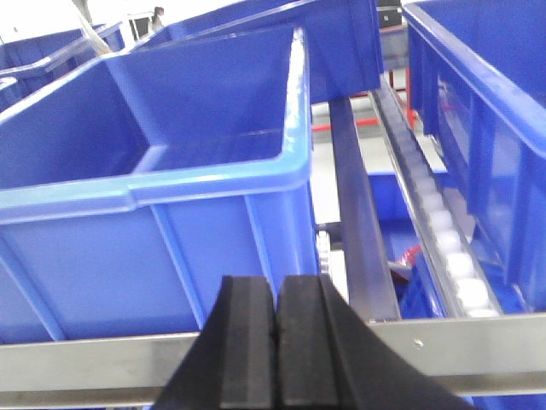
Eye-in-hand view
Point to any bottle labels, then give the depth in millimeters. No bottle labels in this image
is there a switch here No
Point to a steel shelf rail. (103,360)
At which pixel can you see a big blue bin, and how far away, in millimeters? (146,222), 310 mm
